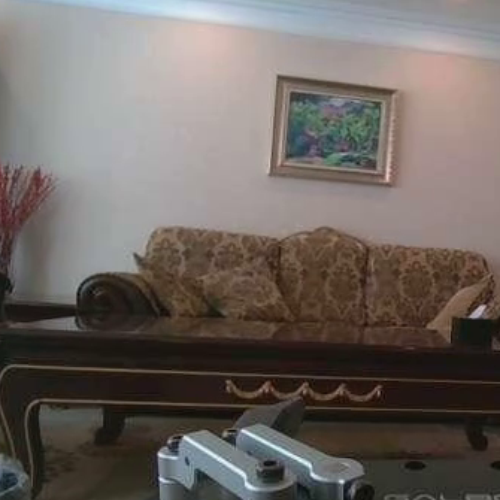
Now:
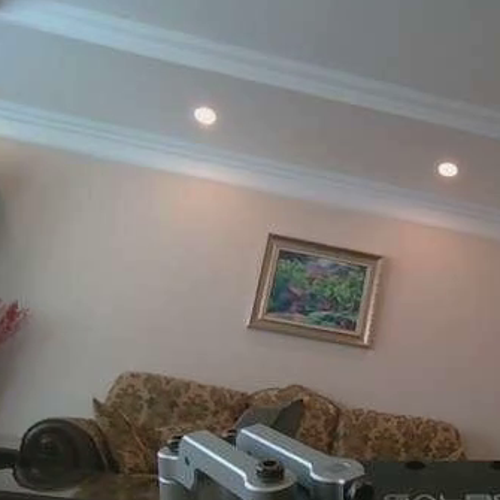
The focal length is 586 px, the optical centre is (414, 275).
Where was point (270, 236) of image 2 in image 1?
[279, 78]
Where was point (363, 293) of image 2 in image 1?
[380, 130]
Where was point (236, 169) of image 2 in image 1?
[233, 7]
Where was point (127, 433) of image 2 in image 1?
[171, 283]
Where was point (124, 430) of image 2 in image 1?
[168, 280]
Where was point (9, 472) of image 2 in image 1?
[73, 319]
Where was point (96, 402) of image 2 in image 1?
[136, 256]
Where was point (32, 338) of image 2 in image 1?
[61, 202]
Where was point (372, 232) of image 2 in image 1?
[383, 64]
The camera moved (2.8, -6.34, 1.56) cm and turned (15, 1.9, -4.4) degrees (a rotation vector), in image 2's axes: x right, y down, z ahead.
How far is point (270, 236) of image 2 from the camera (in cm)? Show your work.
Match in image 1: (279, 78)
Lens distortion: small
With the camera's turn undone = (279, 78) rotated by (-15, -1.9, 4.4) degrees = (275, 227)
Disparity in y = 227 − 236 = -9 px, too small to triangulate
Depth by eye ≈ 388.4 cm
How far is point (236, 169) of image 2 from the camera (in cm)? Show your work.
Match in image 1: (233, 7)
Lens distortion: small
With the camera's turn undone = (233, 7) rotated by (-15, -1.9, 4.4) degrees = (241, 162)
Disparity in y = 162 − 169 = -7 px, too small to triangulate
Depth by eye ≈ 396.1 cm
